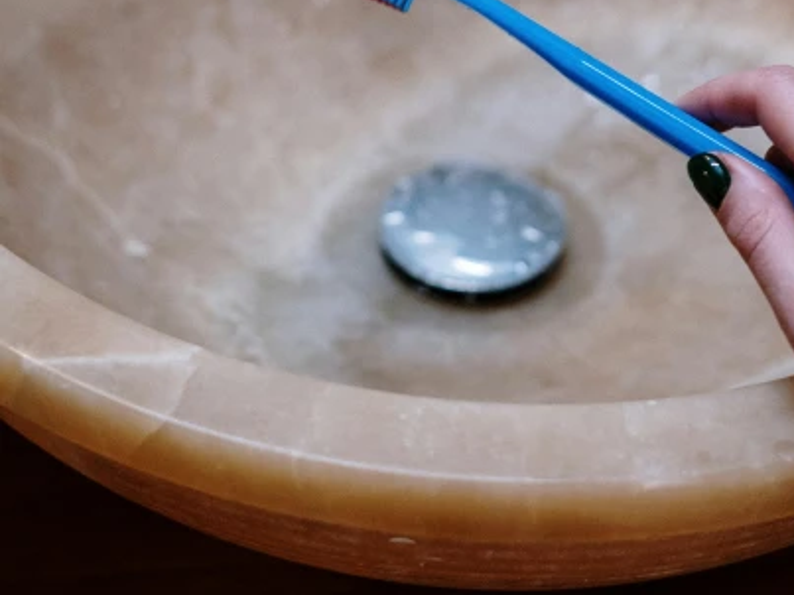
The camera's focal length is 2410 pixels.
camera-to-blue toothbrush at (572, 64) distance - 69.3 centimetres
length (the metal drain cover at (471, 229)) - 6.4 centimetres
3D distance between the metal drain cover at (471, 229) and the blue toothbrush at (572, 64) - 14.7 centimetres
